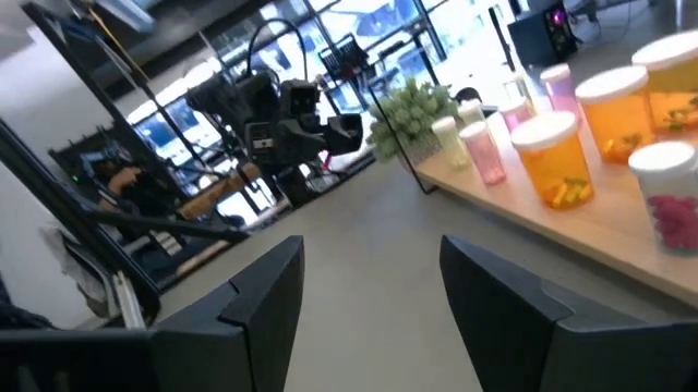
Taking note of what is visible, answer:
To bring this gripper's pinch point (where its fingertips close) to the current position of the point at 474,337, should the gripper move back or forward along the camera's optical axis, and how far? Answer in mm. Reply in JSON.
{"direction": "back", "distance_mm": 22}

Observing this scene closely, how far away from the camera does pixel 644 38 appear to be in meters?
2.66

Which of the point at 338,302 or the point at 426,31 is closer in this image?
the point at 338,302

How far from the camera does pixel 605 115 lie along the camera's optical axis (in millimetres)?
262

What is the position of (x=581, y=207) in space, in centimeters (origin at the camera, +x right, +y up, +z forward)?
(17.9, -0.8, 26.3)

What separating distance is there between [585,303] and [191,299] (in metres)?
0.67

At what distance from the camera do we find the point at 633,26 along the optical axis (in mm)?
2958

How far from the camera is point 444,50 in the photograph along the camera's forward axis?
3745 mm

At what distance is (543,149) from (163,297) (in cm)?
74.3

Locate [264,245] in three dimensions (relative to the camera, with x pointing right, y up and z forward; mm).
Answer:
(-152, -92, 672)

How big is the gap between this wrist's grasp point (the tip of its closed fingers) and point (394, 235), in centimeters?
36.1

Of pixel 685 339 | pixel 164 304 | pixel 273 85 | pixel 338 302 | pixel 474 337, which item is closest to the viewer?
pixel 685 339

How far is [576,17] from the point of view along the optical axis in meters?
3.08

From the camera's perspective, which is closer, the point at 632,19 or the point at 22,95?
the point at 22,95

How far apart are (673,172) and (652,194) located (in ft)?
0.07

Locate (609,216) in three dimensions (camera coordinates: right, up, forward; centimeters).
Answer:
(18.4, -1.3, 24.3)

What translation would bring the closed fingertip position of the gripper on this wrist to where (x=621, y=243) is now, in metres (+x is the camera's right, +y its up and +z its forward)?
(0.164, -0.011, 0.111)

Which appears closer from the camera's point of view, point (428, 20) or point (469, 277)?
point (469, 277)

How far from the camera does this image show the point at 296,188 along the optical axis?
2.419 ft

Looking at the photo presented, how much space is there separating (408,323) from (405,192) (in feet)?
0.86

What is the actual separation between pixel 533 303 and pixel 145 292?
0.78 meters

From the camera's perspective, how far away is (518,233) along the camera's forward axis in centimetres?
34.5

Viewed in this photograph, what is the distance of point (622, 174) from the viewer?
0.880 ft

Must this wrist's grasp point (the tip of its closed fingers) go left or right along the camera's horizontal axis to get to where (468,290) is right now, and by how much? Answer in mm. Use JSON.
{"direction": "right", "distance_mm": 21}

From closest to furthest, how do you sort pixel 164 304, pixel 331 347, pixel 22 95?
pixel 331 347
pixel 164 304
pixel 22 95

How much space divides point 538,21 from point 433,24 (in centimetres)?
100.9

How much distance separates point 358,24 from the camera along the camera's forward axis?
352.3 centimetres
